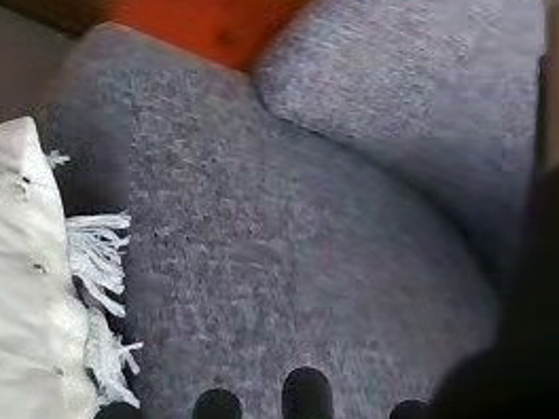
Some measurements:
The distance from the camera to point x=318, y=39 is 0.693 m.
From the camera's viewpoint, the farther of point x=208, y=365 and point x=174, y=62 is point x=174, y=62.
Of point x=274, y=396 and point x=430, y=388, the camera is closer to point x=274, y=396.
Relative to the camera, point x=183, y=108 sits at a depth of 0.605 m.
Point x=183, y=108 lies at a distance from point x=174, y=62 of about 0.068 m.
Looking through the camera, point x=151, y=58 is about 0.619 m away.
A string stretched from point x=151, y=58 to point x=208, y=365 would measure 0.308 m.
